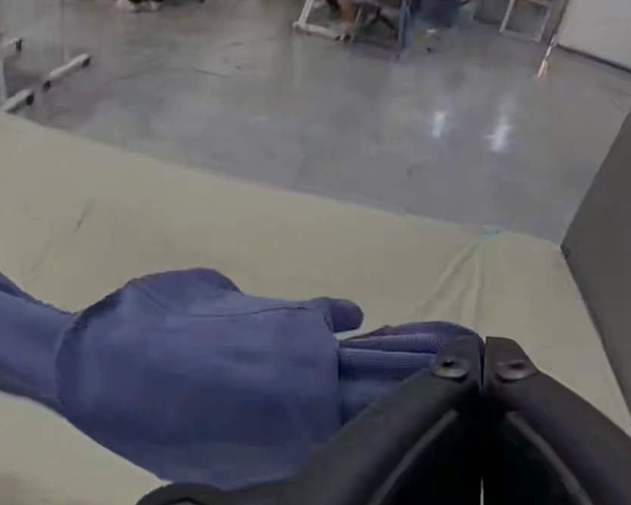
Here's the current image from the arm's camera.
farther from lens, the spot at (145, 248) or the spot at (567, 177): The spot at (567, 177).
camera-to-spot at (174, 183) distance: 112 cm.
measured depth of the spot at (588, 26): 521 cm.
